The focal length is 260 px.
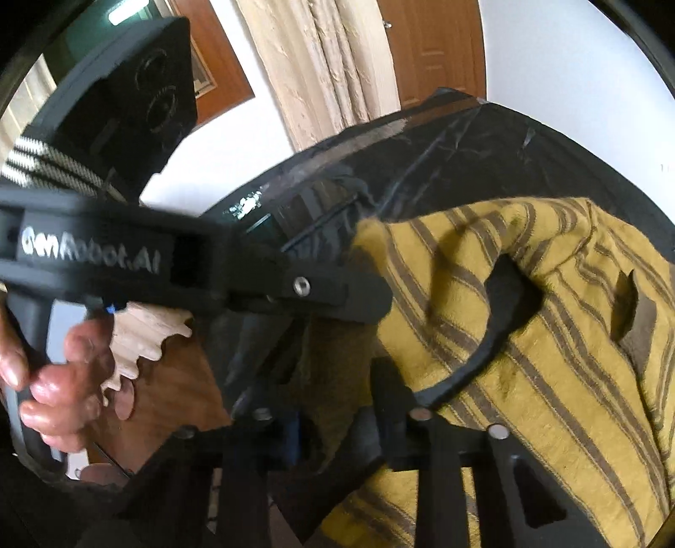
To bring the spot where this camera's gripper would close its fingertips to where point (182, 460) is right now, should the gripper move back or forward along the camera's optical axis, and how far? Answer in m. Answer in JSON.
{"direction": "back", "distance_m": 0.074}

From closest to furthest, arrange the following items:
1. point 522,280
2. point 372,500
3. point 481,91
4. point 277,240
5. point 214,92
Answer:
point 372,500, point 522,280, point 277,240, point 214,92, point 481,91

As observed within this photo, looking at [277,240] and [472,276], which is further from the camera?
[277,240]

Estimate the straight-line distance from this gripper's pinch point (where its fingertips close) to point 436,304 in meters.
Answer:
0.094

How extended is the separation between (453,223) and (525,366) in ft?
0.481

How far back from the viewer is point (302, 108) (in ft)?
2.449

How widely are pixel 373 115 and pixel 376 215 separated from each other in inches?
32.33

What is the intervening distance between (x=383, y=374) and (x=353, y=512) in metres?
0.114

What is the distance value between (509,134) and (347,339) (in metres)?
0.470

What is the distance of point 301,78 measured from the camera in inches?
25.02

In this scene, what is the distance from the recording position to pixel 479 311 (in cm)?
16.6

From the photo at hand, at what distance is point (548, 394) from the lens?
132mm

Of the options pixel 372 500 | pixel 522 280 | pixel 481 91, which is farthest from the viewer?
pixel 481 91

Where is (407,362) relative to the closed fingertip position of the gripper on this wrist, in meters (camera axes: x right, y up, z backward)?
(0.045, -0.011, -0.043)

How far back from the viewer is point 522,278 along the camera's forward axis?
19.4cm

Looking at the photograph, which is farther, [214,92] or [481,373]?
[214,92]

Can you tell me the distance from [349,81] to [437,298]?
922mm

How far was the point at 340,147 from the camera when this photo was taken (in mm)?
391

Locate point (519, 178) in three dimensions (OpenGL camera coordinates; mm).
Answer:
(246, 158, -269)

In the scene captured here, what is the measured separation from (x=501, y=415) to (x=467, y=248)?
0.125 metres

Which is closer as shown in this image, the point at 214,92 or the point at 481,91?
the point at 214,92

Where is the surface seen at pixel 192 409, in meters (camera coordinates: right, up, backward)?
(-0.683, -0.533, -0.976)

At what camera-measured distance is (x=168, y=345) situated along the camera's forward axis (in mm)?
1201

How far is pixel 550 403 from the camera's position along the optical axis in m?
0.128

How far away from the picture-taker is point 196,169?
0.770 m

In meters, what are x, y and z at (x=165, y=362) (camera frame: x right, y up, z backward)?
(-0.958, -0.375, -1.152)

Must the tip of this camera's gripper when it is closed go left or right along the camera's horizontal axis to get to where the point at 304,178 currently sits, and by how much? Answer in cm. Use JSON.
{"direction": "left", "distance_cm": 5.5}
